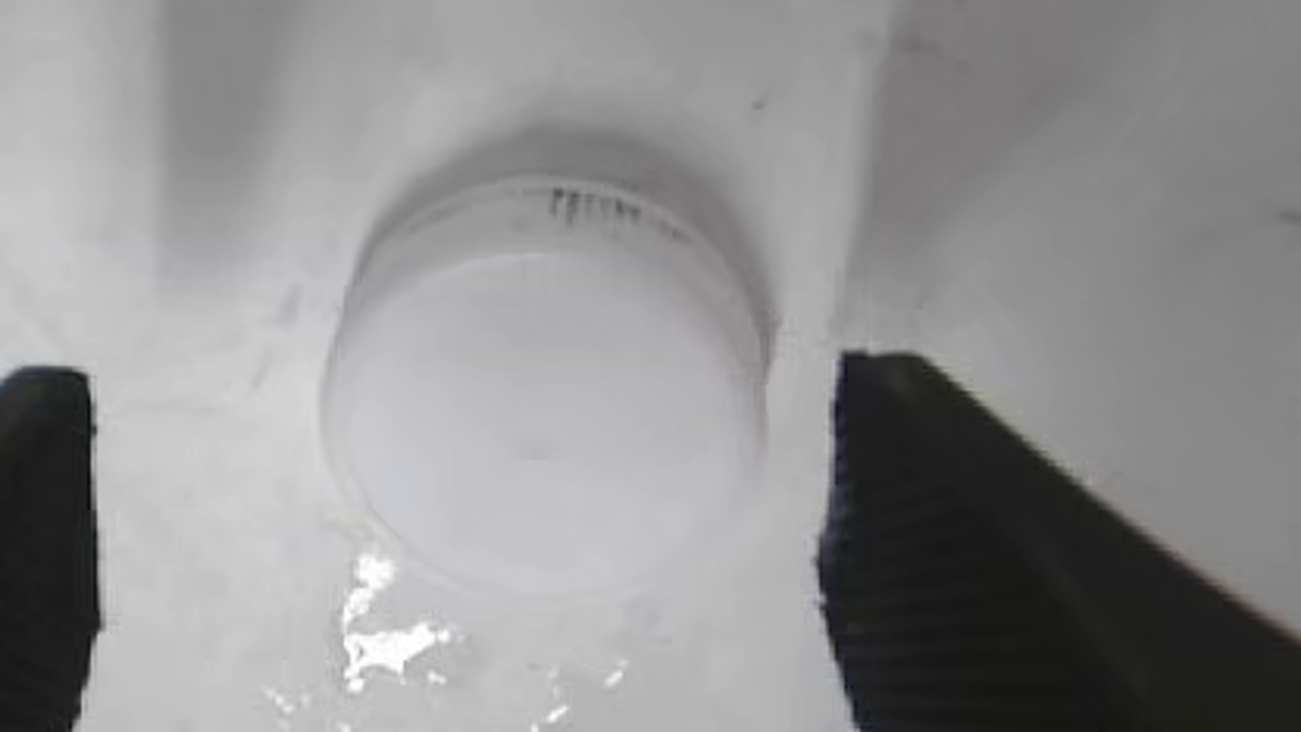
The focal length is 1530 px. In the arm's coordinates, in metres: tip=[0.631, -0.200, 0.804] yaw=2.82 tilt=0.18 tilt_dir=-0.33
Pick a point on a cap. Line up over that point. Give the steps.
Cap: at (542, 380)
Going straight down, the gripper lands at: (486, 397)
Gap right in the image ~ 0.005 m
Gap up in the image ~ 0.002 m
Image right, in the arm's axes = (cos(yaw), sin(yaw)) = (cos(2.82), sin(2.82)) = (-0.949, 0.316)
Image up, in the arm's axes = (-sin(yaw), cos(yaw)) = (-0.316, -0.949)
Move = gap right * image right + gap up * image up = 0.005 * (-0.949, 0.316) + 0.002 * (-0.316, -0.949) = (-0.005, 0.000) m
Target = tip + move = (0.631, -0.200) + (-0.005, 0.000) = (0.626, -0.200) m
Distance to move = sqrt((-0.005)**2 + 0.000**2) = 0.005 m
Lined up before the move (within 0.02 m)? 0.005 < 0.02, so yes
